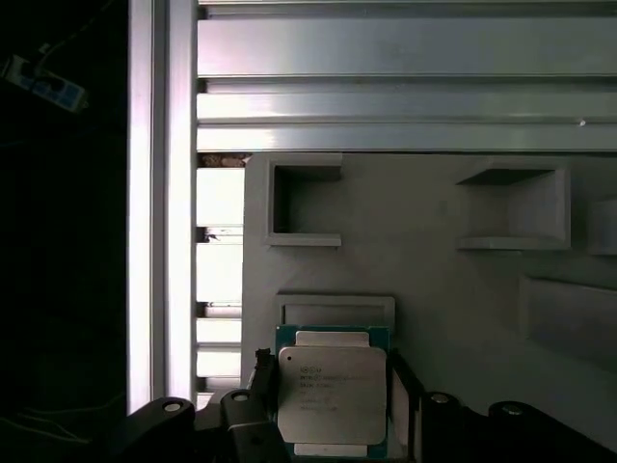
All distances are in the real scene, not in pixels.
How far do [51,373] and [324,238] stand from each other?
1.19m

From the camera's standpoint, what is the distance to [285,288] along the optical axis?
0.639 feet

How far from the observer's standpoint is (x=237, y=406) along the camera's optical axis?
0.10 metres

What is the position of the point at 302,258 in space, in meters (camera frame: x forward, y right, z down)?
(0.195, -0.002, 0.010)

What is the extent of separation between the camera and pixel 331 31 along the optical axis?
0.20 meters

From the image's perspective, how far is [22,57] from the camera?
1.03 meters

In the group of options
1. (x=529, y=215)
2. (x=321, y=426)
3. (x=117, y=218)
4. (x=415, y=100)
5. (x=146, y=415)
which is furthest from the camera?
(x=117, y=218)

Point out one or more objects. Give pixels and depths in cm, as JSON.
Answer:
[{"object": "grey fixture plate", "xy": [434, 271], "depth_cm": 19.3}]

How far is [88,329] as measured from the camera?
3.390 feet

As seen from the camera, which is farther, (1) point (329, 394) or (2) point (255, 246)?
(2) point (255, 246)

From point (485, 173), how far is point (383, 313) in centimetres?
7.8

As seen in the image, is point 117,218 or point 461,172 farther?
point 117,218

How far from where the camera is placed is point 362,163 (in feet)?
0.64

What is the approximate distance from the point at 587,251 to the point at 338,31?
6.78 inches

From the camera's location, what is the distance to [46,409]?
1.04 m

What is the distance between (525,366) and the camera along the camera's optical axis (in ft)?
0.63

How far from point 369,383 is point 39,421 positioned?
126.0 centimetres

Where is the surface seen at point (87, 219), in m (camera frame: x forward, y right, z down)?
(1.029, -0.596, -0.053)
